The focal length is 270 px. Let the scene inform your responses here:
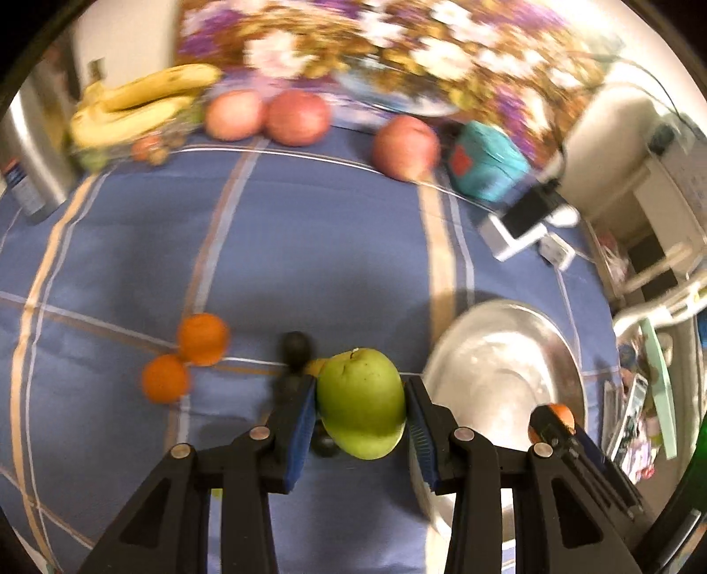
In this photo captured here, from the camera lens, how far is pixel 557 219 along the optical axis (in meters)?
0.362

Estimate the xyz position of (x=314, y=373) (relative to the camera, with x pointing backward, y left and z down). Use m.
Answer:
(-0.171, 0.028, 0.041)

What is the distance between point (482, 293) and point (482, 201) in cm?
15.7

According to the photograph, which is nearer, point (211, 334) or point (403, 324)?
point (211, 334)

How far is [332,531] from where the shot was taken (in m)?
0.150

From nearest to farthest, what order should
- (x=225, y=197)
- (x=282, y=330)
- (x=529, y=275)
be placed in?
(x=282, y=330), (x=225, y=197), (x=529, y=275)

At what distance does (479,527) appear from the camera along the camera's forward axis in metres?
0.040

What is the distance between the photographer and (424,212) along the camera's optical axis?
0.911ft

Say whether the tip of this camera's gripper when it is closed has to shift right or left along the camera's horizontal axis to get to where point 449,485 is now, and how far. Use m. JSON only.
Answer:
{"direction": "right", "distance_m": 0.025}

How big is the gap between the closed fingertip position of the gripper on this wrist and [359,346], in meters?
0.076

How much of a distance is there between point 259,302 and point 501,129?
0.395 m

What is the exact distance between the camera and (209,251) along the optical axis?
0.656ft

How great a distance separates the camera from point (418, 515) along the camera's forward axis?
0.169 m

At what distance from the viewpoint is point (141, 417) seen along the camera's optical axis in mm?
141

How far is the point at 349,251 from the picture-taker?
233 millimetres

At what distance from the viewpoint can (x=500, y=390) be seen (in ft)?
0.752

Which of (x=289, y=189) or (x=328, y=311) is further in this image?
(x=289, y=189)

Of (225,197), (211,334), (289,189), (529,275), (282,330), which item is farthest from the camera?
(529,275)

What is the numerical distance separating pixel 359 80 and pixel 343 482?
0.418 m

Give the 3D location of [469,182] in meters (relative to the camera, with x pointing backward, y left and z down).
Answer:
(-0.302, -0.144, -0.166)

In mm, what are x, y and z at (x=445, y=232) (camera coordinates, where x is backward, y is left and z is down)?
(-274, -95, -84)

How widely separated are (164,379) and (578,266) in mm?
575

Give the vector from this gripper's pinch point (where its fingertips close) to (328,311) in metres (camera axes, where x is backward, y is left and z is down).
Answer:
(-0.079, 0.022, -0.034)

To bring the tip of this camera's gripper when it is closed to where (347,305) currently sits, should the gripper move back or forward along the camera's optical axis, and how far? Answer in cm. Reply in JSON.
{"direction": "forward", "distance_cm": 8.5}

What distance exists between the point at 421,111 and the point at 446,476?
0.387 metres

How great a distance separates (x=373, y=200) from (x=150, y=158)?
26.0 centimetres

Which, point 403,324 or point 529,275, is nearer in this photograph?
point 403,324
